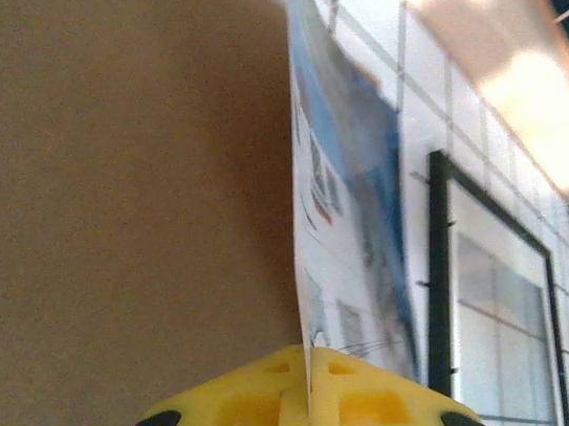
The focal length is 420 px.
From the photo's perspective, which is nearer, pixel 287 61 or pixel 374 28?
pixel 287 61

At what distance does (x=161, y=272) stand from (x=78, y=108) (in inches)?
3.13

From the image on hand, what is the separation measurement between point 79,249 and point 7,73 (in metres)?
0.073

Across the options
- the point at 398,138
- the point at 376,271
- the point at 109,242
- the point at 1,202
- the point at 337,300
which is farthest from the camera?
the point at 398,138

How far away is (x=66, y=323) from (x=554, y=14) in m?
0.530

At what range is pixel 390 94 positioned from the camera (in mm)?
374

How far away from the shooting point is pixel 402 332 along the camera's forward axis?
0.310 m

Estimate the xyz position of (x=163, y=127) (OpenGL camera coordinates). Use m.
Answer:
(-0.059, 0.042, -0.206)

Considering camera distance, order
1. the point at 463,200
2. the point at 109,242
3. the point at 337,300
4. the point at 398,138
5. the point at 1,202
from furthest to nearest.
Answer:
the point at 463,200
the point at 398,138
the point at 337,300
the point at 109,242
the point at 1,202

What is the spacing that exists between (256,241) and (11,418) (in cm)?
13.0

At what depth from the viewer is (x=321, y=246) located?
26.3 cm

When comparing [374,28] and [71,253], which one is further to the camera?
[374,28]

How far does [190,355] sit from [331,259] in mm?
113

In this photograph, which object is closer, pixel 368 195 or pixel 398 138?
pixel 368 195

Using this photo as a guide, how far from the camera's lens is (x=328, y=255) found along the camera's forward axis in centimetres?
26.6

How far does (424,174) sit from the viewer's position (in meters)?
0.392

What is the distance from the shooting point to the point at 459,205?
0.426 metres

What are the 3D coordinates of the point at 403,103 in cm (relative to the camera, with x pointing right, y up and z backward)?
(11.3, 10.4, -38.9)

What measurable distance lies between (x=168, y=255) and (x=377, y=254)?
16.8cm

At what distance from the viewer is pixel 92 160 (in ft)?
0.587

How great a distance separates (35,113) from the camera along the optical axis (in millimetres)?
167

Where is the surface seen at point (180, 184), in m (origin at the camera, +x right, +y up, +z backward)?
(-0.051, 0.014, -0.206)

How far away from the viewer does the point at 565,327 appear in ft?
2.059
